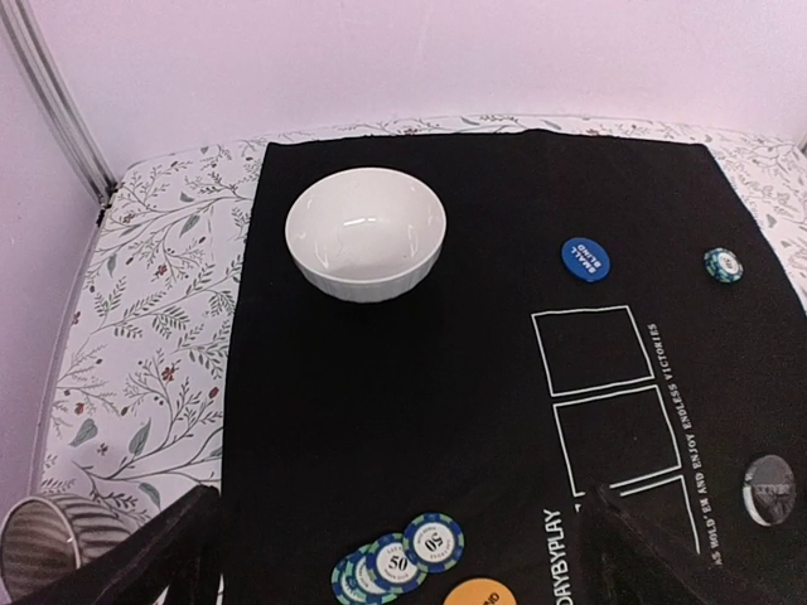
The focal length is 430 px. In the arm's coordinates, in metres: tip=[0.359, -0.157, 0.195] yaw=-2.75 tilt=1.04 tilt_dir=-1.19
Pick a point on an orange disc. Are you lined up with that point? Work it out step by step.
Orange disc: at (483, 591)
Where the gripper would land, going straight down: (398, 537)
Error right in the image ≈ 0.053 m
Error up in the image ≈ -0.039 m
Image right, in the arm's axes = (cos(yaw), sin(yaw)) = (cos(-2.75), sin(-2.75)) = (-0.924, -0.382)
Image up, in the arm's axes = (-sin(yaw), cos(yaw)) = (0.382, -0.924)
Move = error right × image right + error up × image up = 0.053 × (-0.924, -0.382) + (-0.039) × (0.382, -0.924) = (-0.064, 0.016) m
Target = tip + move = (0.359, -0.157) + (-0.064, 0.016) = (0.295, -0.141) m
Distance to move = √((-0.064)² + 0.016²) = 0.066 m
Lined up (within 0.02 m)? 0.066 ≥ 0.02, so no
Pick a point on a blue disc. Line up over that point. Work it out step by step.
Blue disc: at (584, 257)
Where the gripper would land, going straight down: (398, 537)
Error right in the image ≈ 0.171 m
Error up in the image ≈ 0.227 m
Image right, in the arm's axes = (cos(yaw), sin(yaw)) = (cos(-2.75), sin(-2.75)) = (-0.924, -0.382)
Image up, in the arm's axes = (-sin(yaw), cos(yaw)) = (0.382, -0.924)
Move = error right × image right + error up × image up = 0.171 × (-0.924, -0.382) + 0.227 × (0.382, -0.924) = (-0.071, -0.275) m
Target = tip + move = (0.359, -0.157) + (-0.071, -0.275) = (0.288, -0.432) m
Distance to move = √((-0.071)² + (-0.275)²) = 0.284 m
Lined up to begin with (within 0.02 m)? 0.284 ≥ 0.02, so no
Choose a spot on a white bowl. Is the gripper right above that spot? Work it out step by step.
White bowl: at (366, 230)
Where the gripper would land, going straight down: (398, 537)
Error right in the image ≈ -0.027 m
Error up in the image ≈ 0.237 m
Image right, in the arm's axes = (cos(yaw), sin(yaw)) = (cos(-2.75), sin(-2.75)) = (-0.924, -0.382)
Image up, in the arm's axes = (-sin(yaw), cos(yaw)) = (0.382, -0.924)
Move = error right × image right + error up × image up = -0.027 × (-0.924, -0.382) + 0.237 × (0.382, -0.924) = (0.115, -0.209) m
Target = tip + move = (0.359, -0.157) + (0.115, -0.209) = (0.474, -0.366) m
Distance to move = √(0.115² + (-0.209)²) = 0.239 m
Lined up (within 0.02 m)? 0.239 ≥ 0.02, so no
